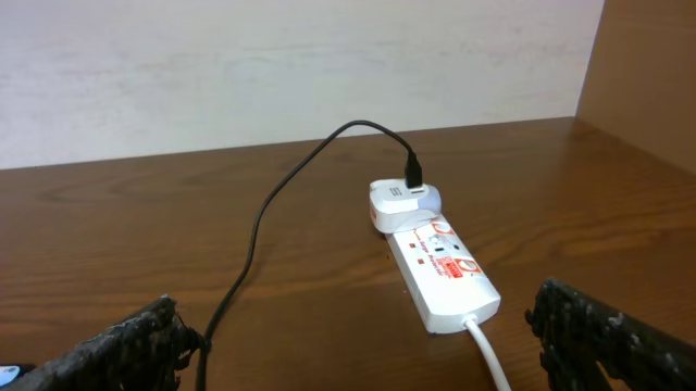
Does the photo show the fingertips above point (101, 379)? yes
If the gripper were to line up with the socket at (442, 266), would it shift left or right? right
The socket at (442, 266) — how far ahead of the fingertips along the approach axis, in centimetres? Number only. 18.1
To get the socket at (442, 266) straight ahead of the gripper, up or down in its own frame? down
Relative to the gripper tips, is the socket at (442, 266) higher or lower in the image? higher
